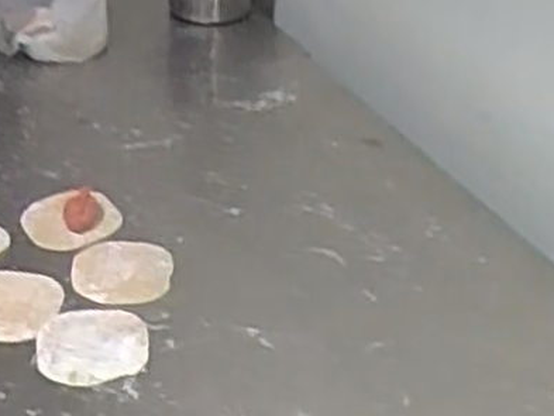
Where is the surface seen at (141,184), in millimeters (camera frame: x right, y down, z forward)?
(-130, -23, 950)

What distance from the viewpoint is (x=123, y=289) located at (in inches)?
31.85

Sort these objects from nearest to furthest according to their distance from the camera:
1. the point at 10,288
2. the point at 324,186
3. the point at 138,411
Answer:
the point at 138,411
the point at 10,288
the point at 324,186

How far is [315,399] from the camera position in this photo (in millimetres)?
717

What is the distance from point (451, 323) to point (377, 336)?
5.9 centimetres

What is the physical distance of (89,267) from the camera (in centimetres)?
83.2

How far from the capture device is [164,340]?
75.9 cm

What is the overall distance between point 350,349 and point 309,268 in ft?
0.316

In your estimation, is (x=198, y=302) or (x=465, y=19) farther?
(x=465, y=19)

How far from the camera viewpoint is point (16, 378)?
72.5 cm

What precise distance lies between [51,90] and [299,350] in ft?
1.665

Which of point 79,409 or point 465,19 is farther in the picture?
point 465,19

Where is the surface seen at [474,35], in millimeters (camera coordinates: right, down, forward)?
(193, -169, 979)

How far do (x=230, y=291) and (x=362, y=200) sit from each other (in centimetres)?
16.8

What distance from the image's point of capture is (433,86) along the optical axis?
1.129 metres

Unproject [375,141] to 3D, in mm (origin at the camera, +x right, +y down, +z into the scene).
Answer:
(98, -66, 993)

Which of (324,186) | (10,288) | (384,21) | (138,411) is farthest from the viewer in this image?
(384,21)

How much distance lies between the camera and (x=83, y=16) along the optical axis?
1.130 m

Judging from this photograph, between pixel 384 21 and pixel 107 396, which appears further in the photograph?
pixel 384 21

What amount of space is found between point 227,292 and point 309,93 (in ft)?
1.101

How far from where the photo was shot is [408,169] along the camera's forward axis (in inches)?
37.66

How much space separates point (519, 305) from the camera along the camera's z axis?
80.8 cm

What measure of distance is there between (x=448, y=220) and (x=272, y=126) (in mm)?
234
